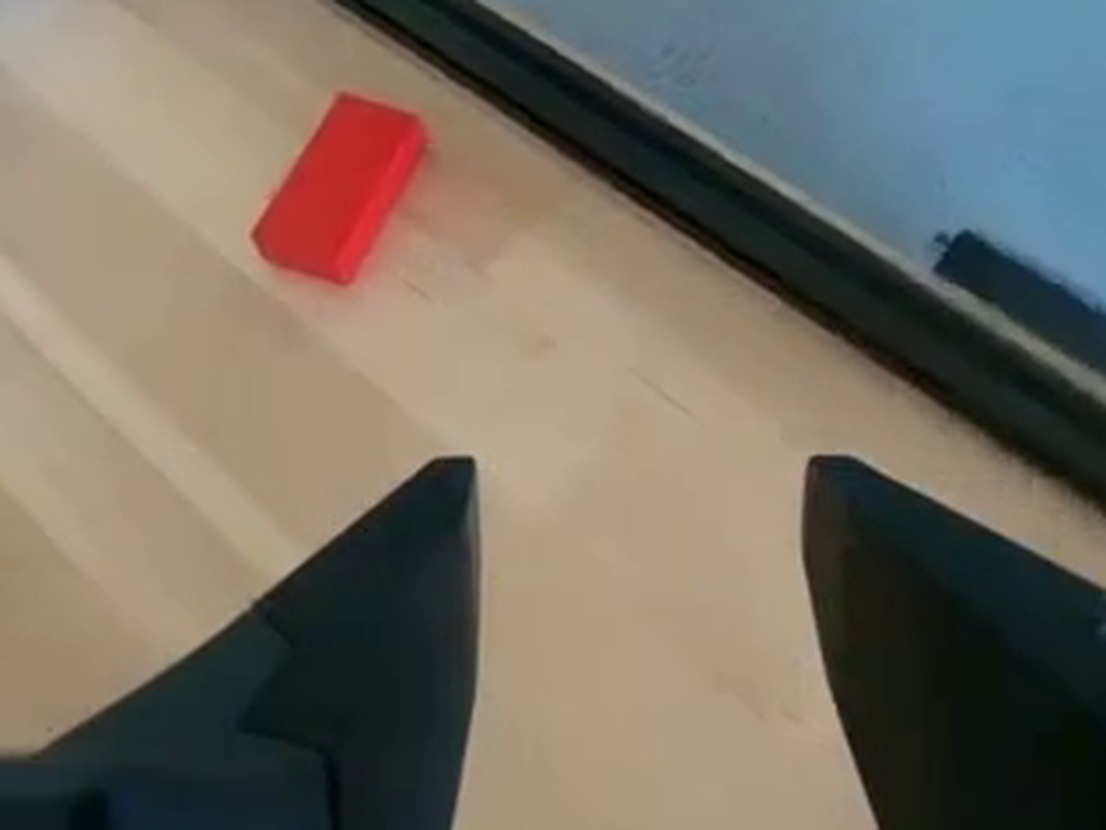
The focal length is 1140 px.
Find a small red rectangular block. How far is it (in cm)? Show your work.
Location: (341, 187)
Endpoints: (294, 271), (386, 106)
Size in the image = sqrt((386 - 294)**2 + (271 - 106)**2) = 189 px
True size ~ 6.3 cm
Distance = focal length * true size / size in the image = 1140 * 6.3 / 189 = 38.0 cm
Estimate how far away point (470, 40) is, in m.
0.39
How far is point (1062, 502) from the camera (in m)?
0.31
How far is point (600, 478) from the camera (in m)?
0.32
